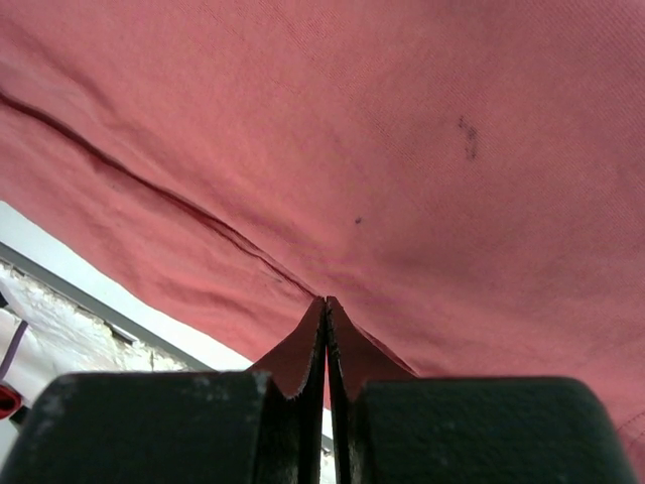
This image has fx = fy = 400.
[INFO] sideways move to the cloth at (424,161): right by 3 centimeters
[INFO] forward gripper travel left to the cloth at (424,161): 2 centimeters
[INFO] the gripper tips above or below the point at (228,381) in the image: above
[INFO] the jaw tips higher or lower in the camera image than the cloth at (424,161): lower
